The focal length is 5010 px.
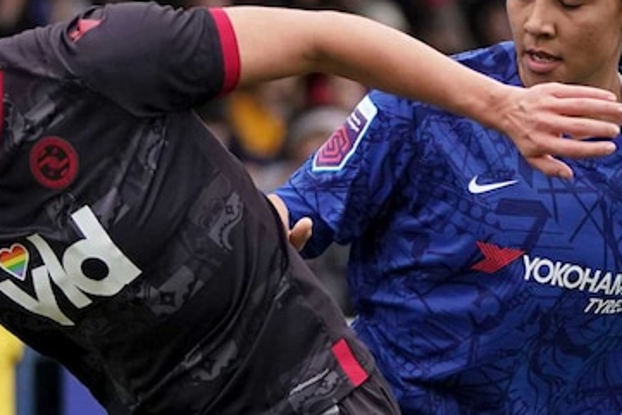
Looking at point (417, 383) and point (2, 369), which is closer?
point (417, 383)

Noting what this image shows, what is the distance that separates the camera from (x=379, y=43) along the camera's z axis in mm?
8488

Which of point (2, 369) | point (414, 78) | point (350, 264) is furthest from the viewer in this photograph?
point (2, 369)

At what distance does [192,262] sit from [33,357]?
287 inches

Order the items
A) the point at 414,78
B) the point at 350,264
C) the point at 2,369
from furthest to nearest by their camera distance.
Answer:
the point at 2,369
the point at 350,264
the point at 414,78

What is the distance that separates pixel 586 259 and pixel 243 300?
3.82 ft

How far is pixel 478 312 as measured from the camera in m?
9.70

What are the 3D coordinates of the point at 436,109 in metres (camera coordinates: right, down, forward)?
(0.25, -0.19, 9.78)

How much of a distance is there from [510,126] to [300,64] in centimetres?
43

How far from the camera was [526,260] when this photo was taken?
31.7 ft

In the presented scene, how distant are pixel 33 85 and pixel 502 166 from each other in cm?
142

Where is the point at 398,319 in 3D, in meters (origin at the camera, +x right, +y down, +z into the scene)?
(0.17, 0.22, 9.88)

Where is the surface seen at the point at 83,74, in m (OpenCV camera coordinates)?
(-0.39, -0.23, 8.52)

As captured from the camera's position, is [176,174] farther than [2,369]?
No

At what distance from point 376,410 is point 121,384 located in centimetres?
46

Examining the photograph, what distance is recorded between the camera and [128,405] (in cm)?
894

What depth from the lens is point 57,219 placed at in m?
8.50

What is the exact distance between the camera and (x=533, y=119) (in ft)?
27.3

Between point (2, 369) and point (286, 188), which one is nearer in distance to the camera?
point (286, 188)

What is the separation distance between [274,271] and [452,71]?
1.91 ft

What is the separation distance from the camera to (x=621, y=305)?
9.83 metres

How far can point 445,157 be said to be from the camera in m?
9.71

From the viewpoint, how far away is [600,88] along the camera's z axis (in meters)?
9.59
